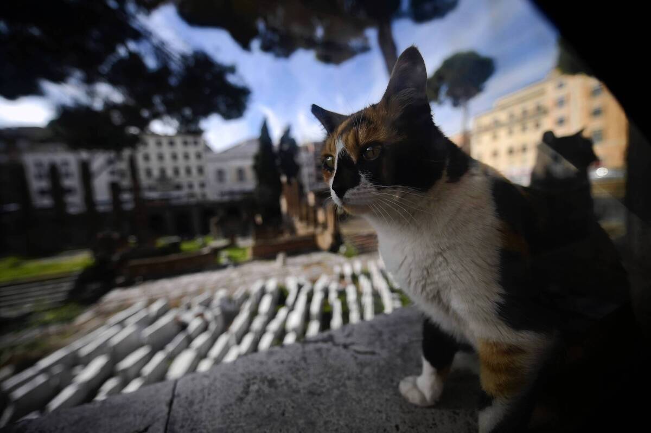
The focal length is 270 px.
[request] Determine whether the calico cat is narrower than 20 centimeters. Return a boolean.
[reply] True
[request] what is distance of the calico cat to the camera
[reply] Around 25.8 centimeters
